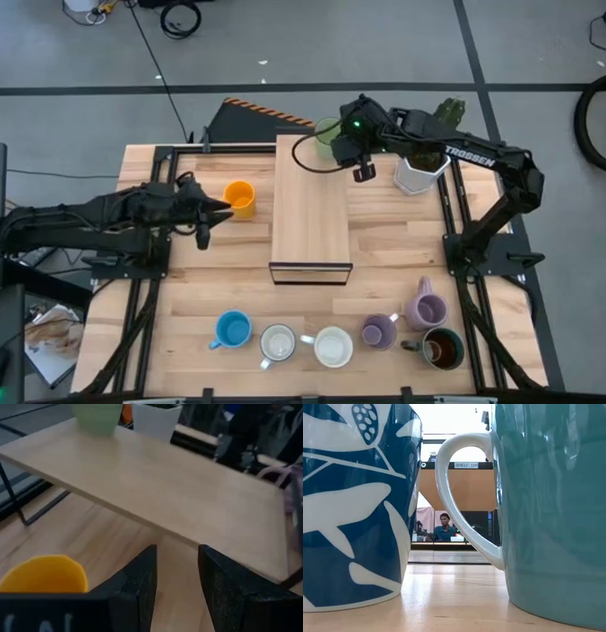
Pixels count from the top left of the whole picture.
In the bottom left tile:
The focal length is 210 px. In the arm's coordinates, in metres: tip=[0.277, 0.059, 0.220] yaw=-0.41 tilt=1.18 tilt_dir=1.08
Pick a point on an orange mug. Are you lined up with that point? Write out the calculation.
Orange mug: at (43, 573)
Where the gripper would land, going straight down: (155, 617)
Gap right in the picture ~ -0.124 m
Gap up in the picture ~ 0.065 m
Picture right, in the arm's axes = (cos(yaw), sin(yaw)) = (cos(-0.41), sin(-0.41)) = (0.917, -0.399)
Picture up, in the arm's axes = (-sin(yaw), cos(yaw)) = (0.399, 0.917)
Move = gap right * picture right + gap up * picture up = -0.124 * (0.917, -0.399) + 0.065 * (0.399, 0.917) = (-0.088, 0.109) m
Target = tip + move = (0.277, 0.059) + (-0.088, 0.109) = (0.189, 0.168) m
Length of the move = sqrt((-0.088)**2 + 0.109**2) = 0.140 m
Lined up (within 0.02 m)? 0.140 >= 0.02, so no
